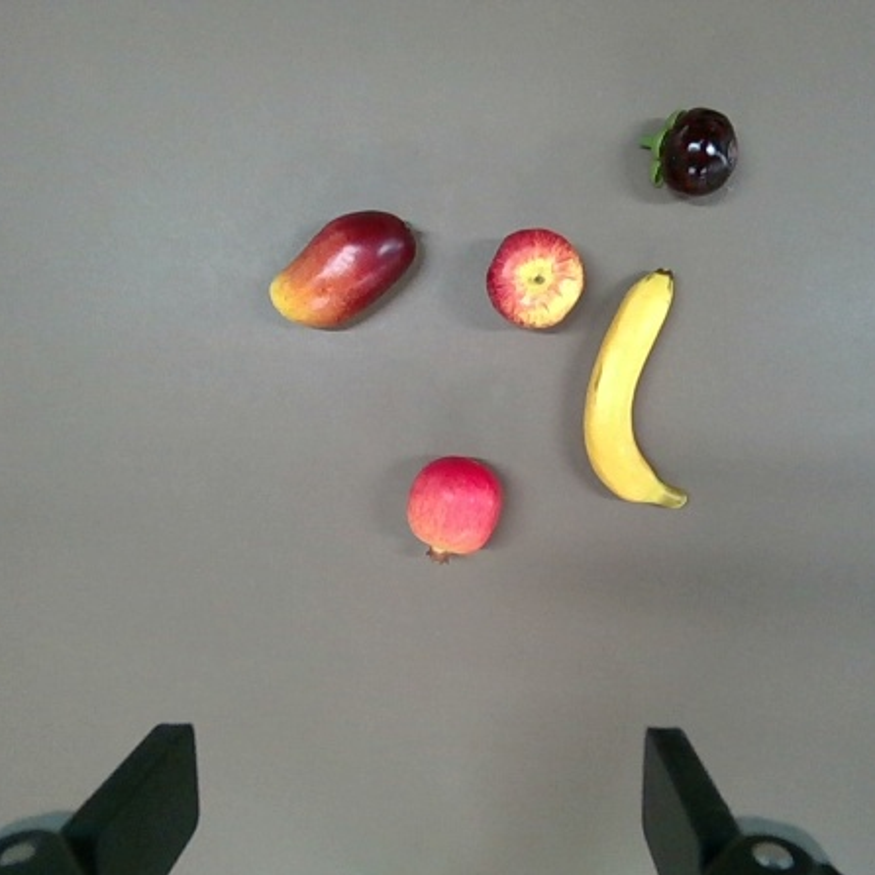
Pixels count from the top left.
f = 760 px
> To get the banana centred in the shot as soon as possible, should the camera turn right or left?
right
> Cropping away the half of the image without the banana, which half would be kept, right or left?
right
